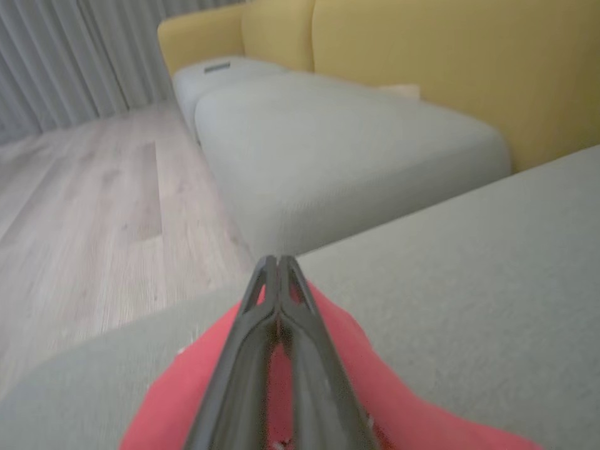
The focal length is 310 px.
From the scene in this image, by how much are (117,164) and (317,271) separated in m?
1.901

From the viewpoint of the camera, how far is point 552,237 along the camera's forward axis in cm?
33.0

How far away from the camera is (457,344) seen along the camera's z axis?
0.798ft

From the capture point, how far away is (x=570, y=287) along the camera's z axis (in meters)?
0.272

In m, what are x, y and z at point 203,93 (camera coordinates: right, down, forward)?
(-0.438, -0.596, 1.372)

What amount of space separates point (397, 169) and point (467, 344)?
0.403 m

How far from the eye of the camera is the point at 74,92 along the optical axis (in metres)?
2.805

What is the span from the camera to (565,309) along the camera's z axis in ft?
0.840

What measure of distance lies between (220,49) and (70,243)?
1.942m

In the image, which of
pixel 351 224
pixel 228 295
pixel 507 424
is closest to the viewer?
pixel 507 424

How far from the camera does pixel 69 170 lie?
6.009 feet

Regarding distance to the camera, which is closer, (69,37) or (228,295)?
(228,295)

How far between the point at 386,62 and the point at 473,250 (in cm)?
88.3

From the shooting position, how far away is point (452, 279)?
0.301m

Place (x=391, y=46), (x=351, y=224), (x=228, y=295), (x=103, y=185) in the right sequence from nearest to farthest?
(x=228, y=295)
(x=351, y=224)
(x=391, y=46)
(x=103, y=185)

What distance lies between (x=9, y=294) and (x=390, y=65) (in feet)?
4.839

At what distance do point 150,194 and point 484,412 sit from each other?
1475 mm

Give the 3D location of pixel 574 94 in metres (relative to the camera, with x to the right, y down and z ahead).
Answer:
(0.520, -0.249, 0.604)

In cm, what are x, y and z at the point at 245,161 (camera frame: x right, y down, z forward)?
(-12.7, -14.6, 70.5)

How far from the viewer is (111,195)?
1.441 metres

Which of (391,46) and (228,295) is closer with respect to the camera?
(228,295)

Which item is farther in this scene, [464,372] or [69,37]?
[69,37]

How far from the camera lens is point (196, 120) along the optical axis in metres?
1.309
